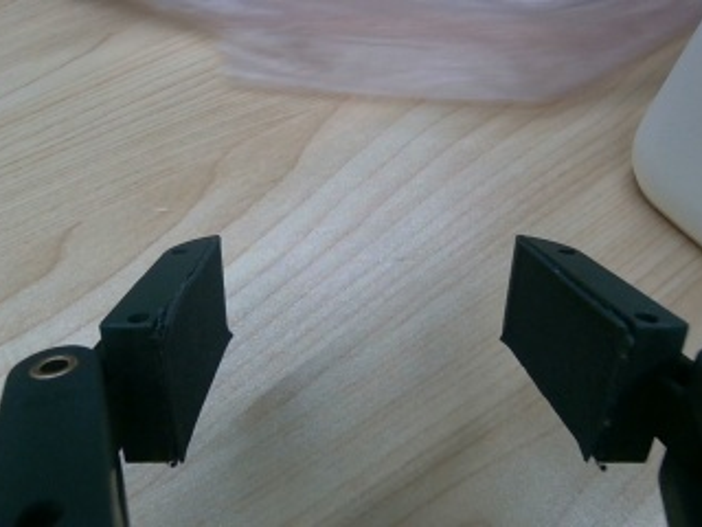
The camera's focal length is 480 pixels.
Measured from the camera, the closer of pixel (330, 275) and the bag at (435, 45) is pixel (330, 275).
